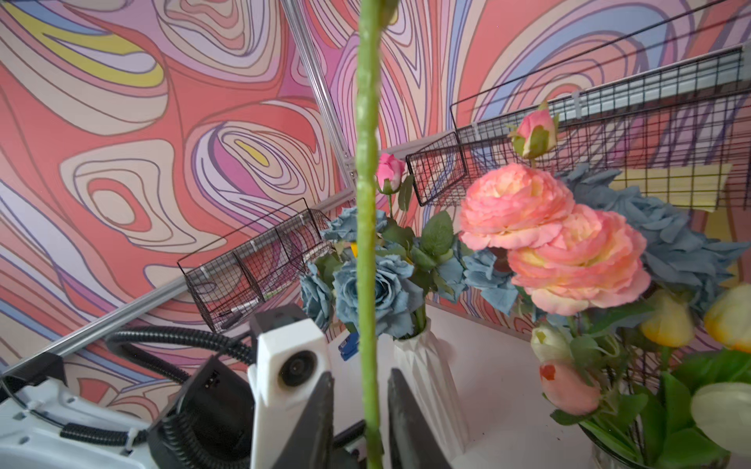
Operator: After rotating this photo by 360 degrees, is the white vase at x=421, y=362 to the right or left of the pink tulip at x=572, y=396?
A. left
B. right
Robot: A. left
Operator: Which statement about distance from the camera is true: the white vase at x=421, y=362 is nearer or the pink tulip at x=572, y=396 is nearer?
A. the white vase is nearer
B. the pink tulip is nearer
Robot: B. the pink tulip is nearer
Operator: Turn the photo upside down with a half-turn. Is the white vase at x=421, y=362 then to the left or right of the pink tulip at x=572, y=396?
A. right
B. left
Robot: A. right
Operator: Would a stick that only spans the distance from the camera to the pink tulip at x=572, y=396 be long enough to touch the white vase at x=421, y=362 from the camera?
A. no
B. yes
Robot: A. no
